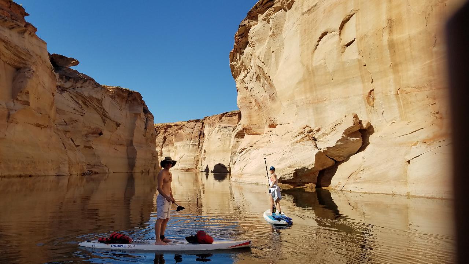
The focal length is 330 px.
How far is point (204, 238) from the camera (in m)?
5.812
